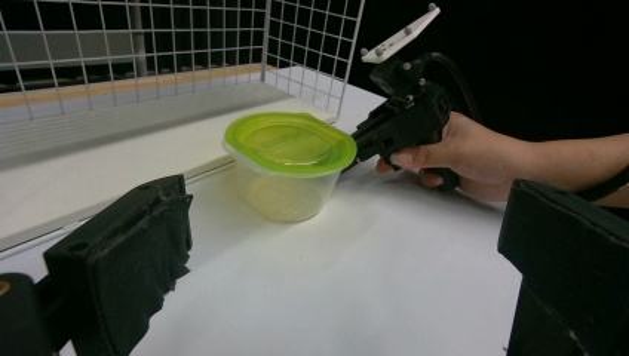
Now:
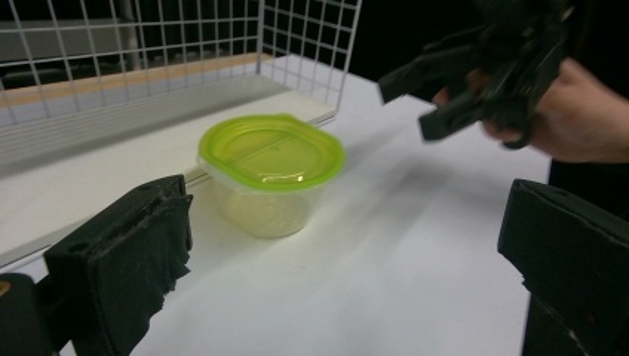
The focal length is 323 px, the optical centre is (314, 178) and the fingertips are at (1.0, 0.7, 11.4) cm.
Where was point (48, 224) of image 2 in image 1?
[63, 208]
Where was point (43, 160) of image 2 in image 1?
[58, 152]
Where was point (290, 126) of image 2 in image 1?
[306, 123]
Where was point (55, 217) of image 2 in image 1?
[69, 202]
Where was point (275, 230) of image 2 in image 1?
[290, 215]
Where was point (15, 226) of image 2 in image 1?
[31, 208]
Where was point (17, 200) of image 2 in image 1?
[32, 186]
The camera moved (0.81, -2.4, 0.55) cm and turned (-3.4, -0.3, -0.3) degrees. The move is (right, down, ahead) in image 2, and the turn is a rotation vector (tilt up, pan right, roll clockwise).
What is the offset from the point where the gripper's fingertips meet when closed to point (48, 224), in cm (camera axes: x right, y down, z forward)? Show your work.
Match in image 1: (63, 208)
Lens distortion: small
With the camera's turn undone = (63, 208) rotated by (3.4, 0.3, 0.3) degrees = (66, 187)
Disparity in y = 187 − 224 = -37 px
Pixels from centre = 187 − 178 = 9 px
Depth = (focal length × move down − pixels from centre × move ahead) / disparity = (323 × (-2.4) − 9 × 0.55) / (-37) = (-775.2 − 4.95) / (-37) = -780.15 / (-37) = 21.1 cm
Right of the camera ≈ -17.6 cm
Down from the camera ≈ 3.1 cm
Offset = (right, down, depth) − fingertips = (-17.6, 3.1, 21.1) − (1.0, 0.7, 11.4) = (-18.6, 2.4, 9.7) cm
Would the fingertips close on that exact spot? no
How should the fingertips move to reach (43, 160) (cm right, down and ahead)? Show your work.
Match in image 1: (58, 152)
Lens distortion: small
With the camera's turn undone = (58, 152) rotated by (3.4, 0.3, 0.3) degrees = (59, 131)
Disparity in y = 131 − 160 = -29 px
Pixels from centre = 131 − 178 = -47 px
Depth = (focal length × move down − pixels from centre × move ahead) / disparity = (323 × (-2.4) − (-47) × 0.55) / (-29) = (-775.2 − (-25.85)) / (-29) = -749.35 / (-29) = 25.8 cm
Right of the camera ≈ -21.9 cm
Down from the camera ≈ -1.4 cm
Offset = (right, down, depth) − fingertips = (-21.9, -1.4, 25.8) − (1.0, 0.7, 11.4) = (-22.9, -2.1, 14.4) cm
Would the fingertips close on that exact spot? no
